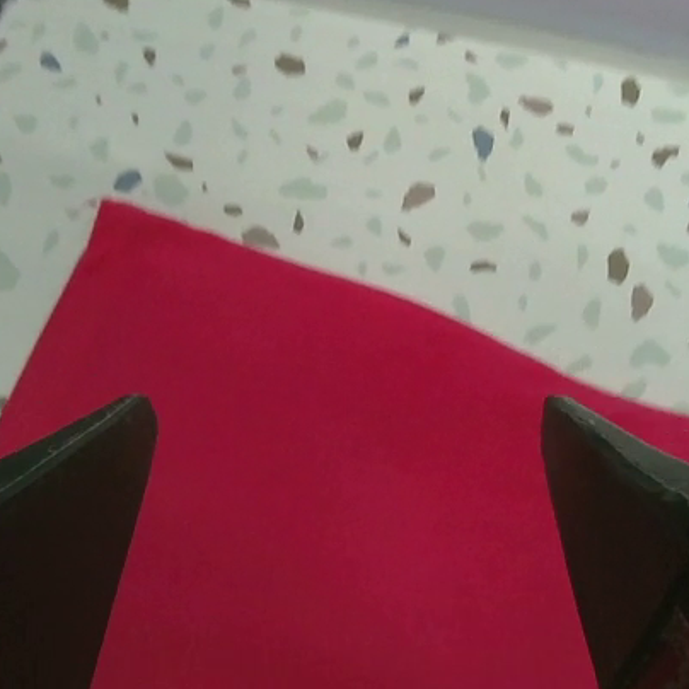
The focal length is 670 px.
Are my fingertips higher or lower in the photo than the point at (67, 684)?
higher
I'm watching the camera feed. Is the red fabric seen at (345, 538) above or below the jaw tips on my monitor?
below
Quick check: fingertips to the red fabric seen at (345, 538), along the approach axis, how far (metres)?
0.040
